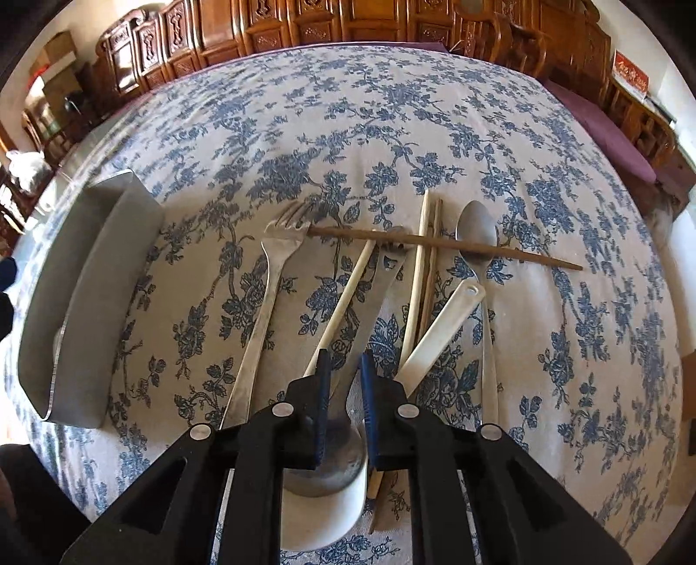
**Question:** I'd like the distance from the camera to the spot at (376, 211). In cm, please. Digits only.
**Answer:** 17.6

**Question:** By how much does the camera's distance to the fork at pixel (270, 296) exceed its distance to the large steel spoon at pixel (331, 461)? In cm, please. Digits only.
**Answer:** 4.2

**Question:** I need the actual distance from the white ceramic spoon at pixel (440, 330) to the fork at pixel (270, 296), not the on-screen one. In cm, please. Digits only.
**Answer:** 9.7

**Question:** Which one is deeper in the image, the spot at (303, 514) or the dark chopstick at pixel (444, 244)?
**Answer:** dark chopstick at pixel (444, 244)

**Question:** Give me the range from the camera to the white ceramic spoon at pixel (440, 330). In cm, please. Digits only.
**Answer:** 12.6

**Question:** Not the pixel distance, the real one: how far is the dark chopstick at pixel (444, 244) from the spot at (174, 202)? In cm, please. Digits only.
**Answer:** 23.2

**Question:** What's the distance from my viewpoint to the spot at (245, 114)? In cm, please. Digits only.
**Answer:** 26.0

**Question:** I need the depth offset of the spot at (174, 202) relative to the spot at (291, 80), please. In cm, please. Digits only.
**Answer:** -9.8

